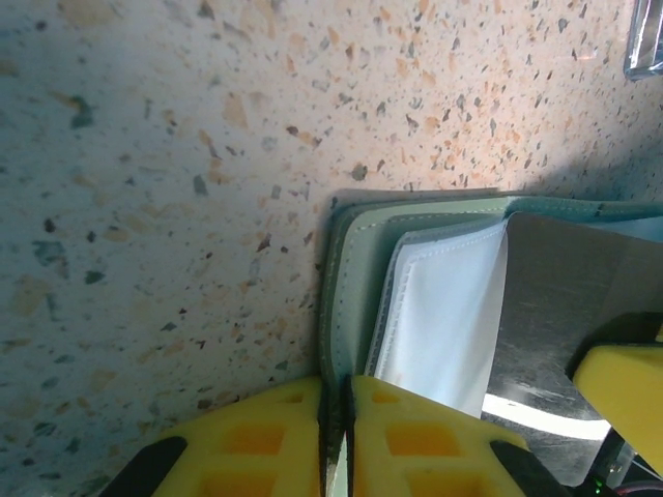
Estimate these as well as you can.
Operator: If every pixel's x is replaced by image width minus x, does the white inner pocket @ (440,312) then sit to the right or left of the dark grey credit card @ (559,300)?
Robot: right
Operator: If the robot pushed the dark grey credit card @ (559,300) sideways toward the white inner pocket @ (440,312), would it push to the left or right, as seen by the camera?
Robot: left
